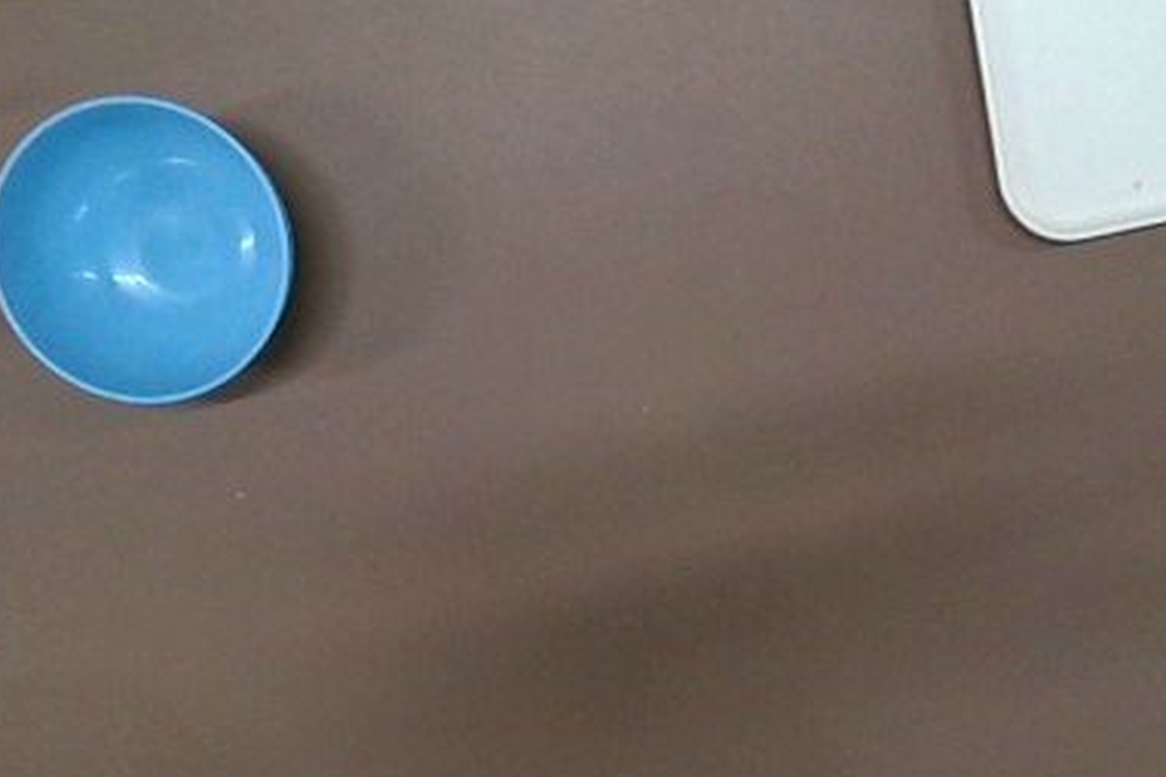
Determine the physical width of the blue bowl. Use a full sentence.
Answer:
The blue bowl has a width of 5.2 in.
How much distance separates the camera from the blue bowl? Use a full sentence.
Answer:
The depth of the blue bowl is 21.8 in.
